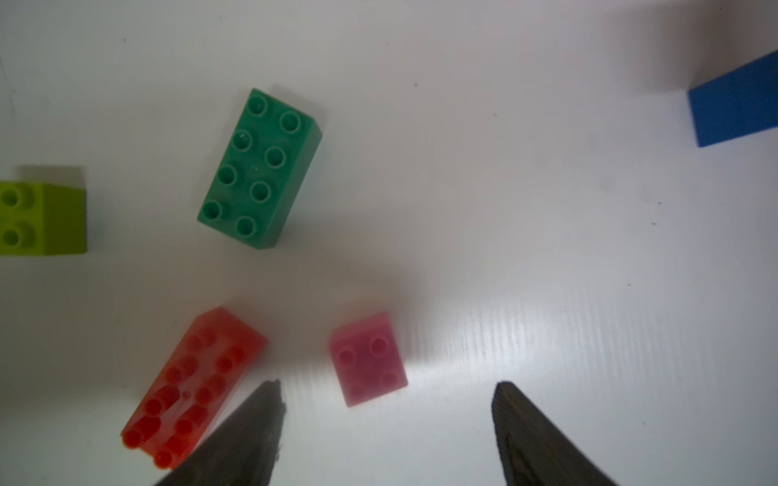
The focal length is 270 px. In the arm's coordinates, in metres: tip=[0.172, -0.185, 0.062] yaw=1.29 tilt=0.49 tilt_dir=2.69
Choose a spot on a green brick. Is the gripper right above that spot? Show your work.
Green brick: pixel (276, 135)
Going straight down, the gripper lands at: (381, 355)
Gap right in the image: about -0.048 m
Gap up in the image: about 0.097 m
Image right, in the arm's axes = (cos(yaw), sin(yaw)) = (cos(1.29), sin(1.29)) = (0.277, 0.961)
Image up, in the arm's axes = (-sin(yaw), cos(yaw)) = (-0.961, 0.277)
Move = gap right * image right + gap up * image up = -0.048 * (0.277, 0.961) + 0.097 * (-0.961, 0.277) = (-0.107, -0.019) m
Target = tip + move = (0.172, -0.185) + (-0.107, -0.019) = (0.065, -0.204) m
Length of the move = sqrt((-0.107)^2 + (-0.019)^2) = 0.109 m
Lined up (within 0.02 m)? 0.109 >= 0.02, so no
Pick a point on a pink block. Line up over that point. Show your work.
Pink block: pixel (363, 346)
Going straight down, the gripper lands at: (381, 355)
Gap right in the image: about -0.009 m
Gap up in the image: about 0.004 m
Image right, in the arm's axes = (cos(yaw), sin(yaw)) = (cos(1.29), sin(1.29)) = (0.277, 0.961)
Image up, in the arm's axes = (-sin(yaw), cos(yaw)) = (-0.961, 0.277)
Move = gap right * image right + gap up * image up = -0.009 * (0.277, 0.961) + 0.004 * (-0.961, 0.277) = (-0.006, -0.008) m
Target = tip + move = (0.172, -0.185) + (-0.006, -0.008) = (0.166, -0.193) m
Length of the move = sqrt((-0.006)^2 + (-0.008)^2) = 0.010 m
Lined up before the move (within 0.02 m)? 0.010 < 0.02, so yes
